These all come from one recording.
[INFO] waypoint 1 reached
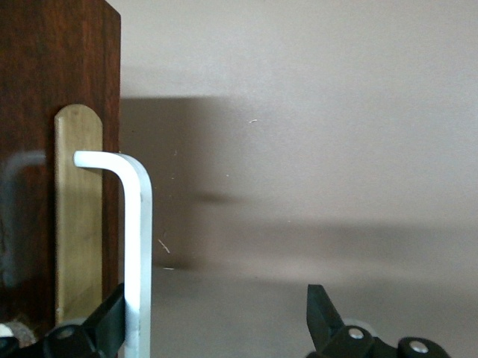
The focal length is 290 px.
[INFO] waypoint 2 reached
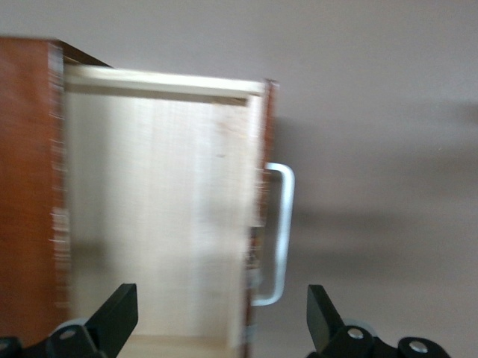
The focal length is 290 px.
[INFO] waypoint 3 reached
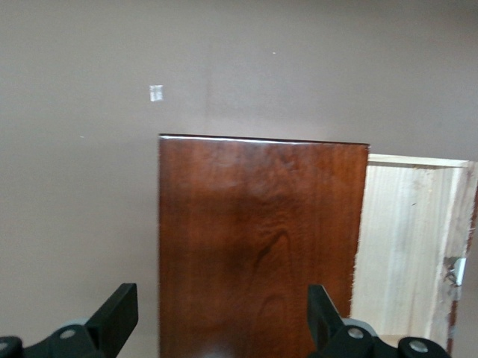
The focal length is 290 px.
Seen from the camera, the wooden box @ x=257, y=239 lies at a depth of 36 cm.
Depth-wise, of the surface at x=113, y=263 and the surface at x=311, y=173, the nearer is the surface at x=311, y=173.
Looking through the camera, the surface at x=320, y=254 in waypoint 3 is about 37 cm away.
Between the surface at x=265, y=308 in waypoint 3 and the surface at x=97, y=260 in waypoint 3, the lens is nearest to the surface at x=265, y=308 in waypoint 3.
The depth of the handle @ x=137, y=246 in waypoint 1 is 13 cm.
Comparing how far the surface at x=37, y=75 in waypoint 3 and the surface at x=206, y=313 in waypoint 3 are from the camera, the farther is the surface at x=37, y=75 in waypoint 3.
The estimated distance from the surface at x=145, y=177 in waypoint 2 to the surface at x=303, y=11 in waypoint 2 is 33 cm.
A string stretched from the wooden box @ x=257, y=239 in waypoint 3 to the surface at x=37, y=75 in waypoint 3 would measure 50 cm.
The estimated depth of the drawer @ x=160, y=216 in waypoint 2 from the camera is 35 cm.
